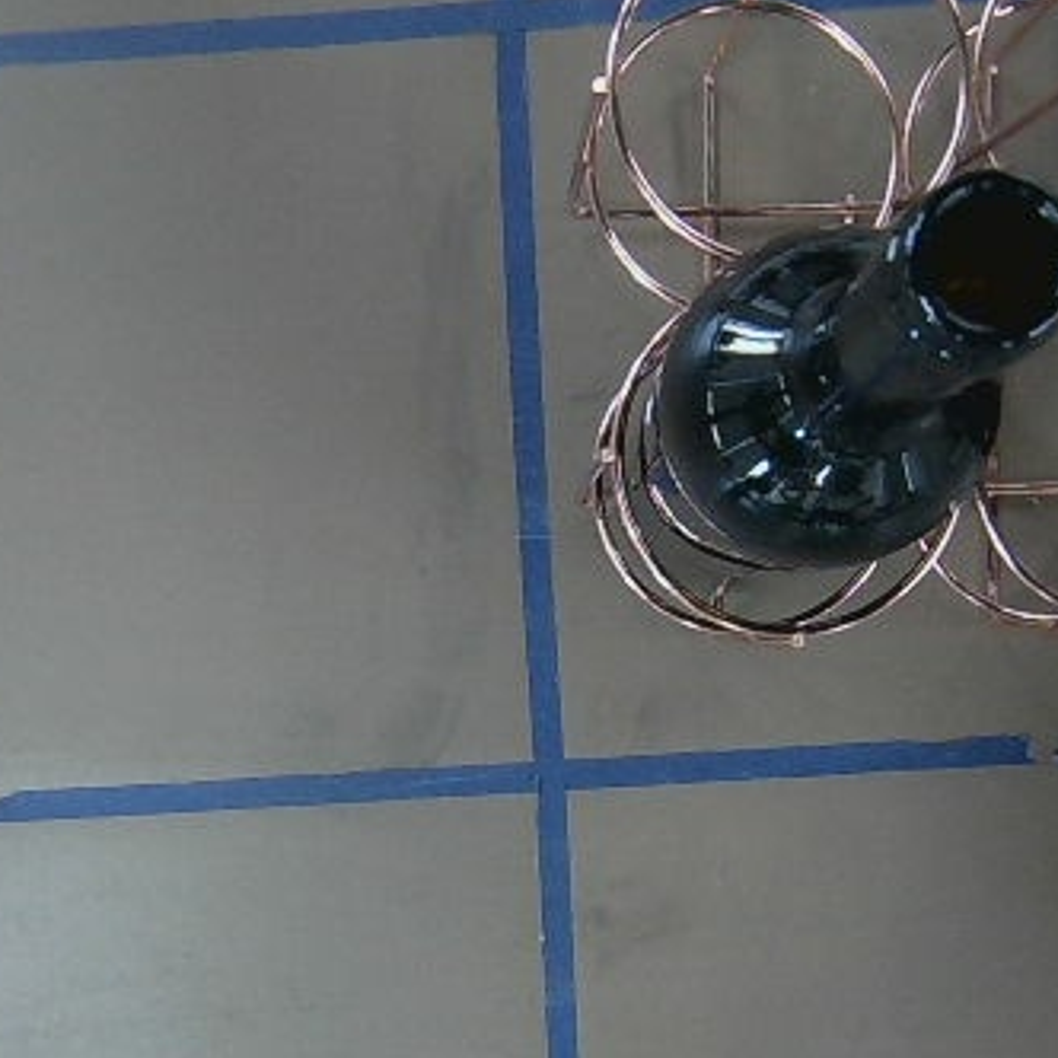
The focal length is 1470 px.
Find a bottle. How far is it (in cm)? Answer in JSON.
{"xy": [826, 396], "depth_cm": 27.5}
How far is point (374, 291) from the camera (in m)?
0.465
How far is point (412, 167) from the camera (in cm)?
46.2
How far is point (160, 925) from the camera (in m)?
0.480
